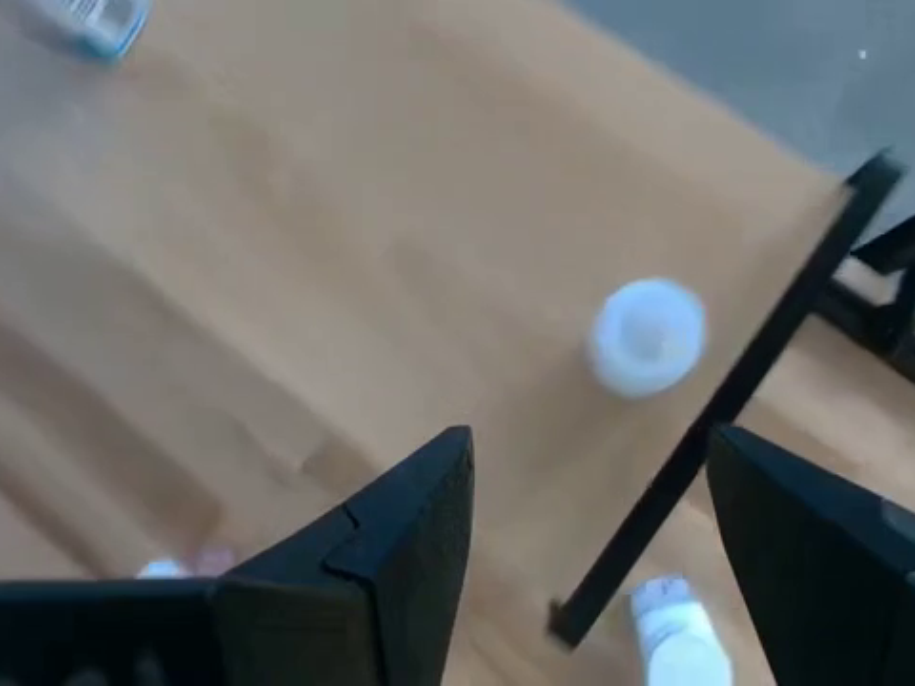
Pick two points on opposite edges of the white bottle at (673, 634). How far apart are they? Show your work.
Actual size ≈ 3.5 cm
Edges: (640, 641), (711, 628)
Size in pixels = √((711 - 640)² + (641 - 628)²) = 72 px
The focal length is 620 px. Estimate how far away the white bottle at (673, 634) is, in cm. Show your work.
Distance from the camera = focal length · actual size / size in pixels = 620 · 3.5 / 72 = 30.1 cm
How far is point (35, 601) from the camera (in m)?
0.034
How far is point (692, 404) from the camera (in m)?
0.235
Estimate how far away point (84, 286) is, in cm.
41.1
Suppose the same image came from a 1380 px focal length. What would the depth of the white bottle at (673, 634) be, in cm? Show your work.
Distance from the camera = focal length · actual size / size in pixels = 1380 · 3.5 / 72 = 67.1 cm
